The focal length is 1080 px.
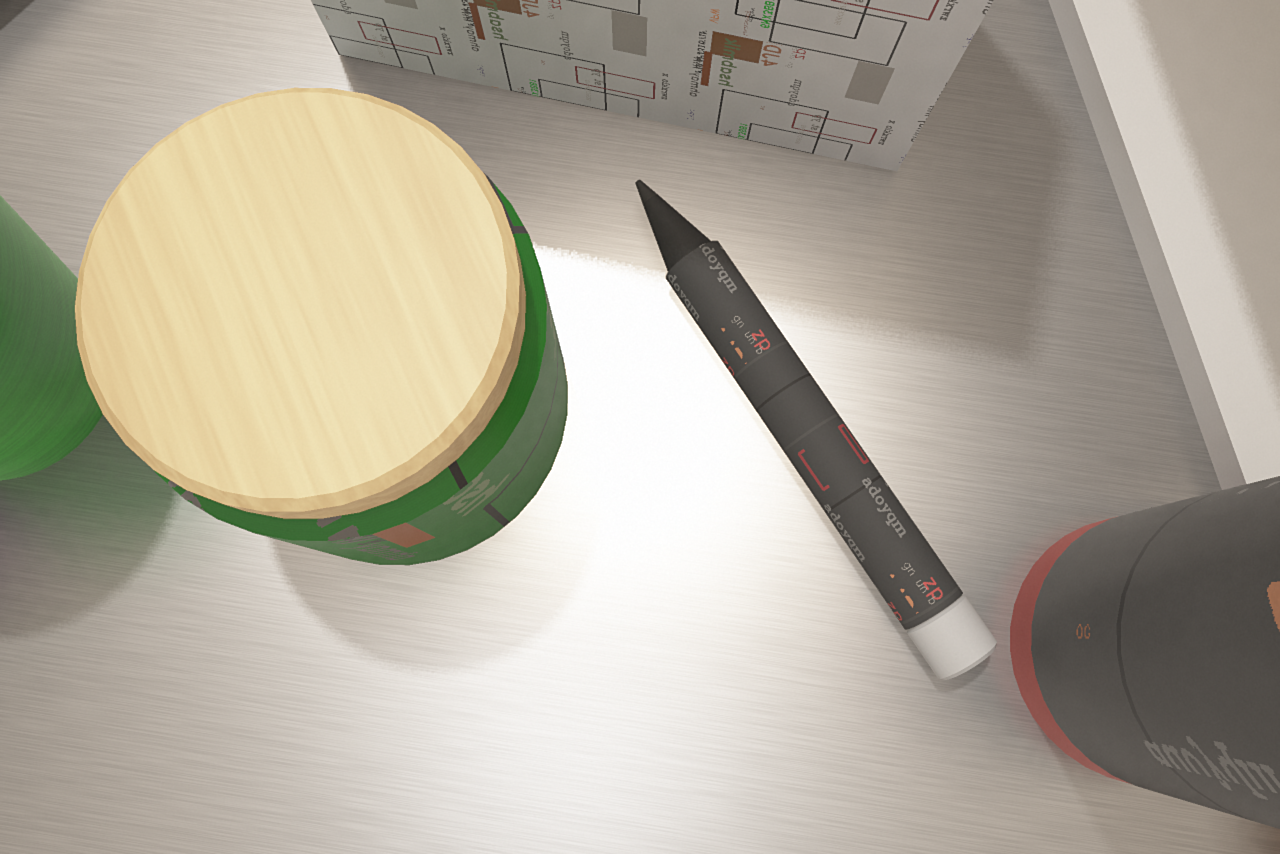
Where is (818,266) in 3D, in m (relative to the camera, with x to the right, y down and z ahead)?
(0.048, -0.043, 0.288)

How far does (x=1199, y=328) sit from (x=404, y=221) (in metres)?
0.201

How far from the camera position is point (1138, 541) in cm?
21.8

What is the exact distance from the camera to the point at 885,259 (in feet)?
0.945

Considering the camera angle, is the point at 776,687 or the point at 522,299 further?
the point at 776,687

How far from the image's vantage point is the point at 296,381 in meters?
0.183

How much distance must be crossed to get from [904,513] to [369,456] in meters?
0.137

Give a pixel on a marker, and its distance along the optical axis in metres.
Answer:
(820, 445), 0.262 metres

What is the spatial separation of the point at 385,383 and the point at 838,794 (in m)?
0.155

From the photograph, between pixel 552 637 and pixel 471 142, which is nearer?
pixel 552 637

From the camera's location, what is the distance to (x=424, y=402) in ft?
0.599

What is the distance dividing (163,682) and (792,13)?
0.217 meters

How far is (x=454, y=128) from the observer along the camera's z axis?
0.295 meters

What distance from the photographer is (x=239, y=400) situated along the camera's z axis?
0.599 feet

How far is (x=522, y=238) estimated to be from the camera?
20.8 cm

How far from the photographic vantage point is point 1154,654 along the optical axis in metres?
0.194

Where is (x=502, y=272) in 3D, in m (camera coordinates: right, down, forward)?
(-0.024, -0.027, 0.187)

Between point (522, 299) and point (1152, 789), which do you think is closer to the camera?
point (522, 299)
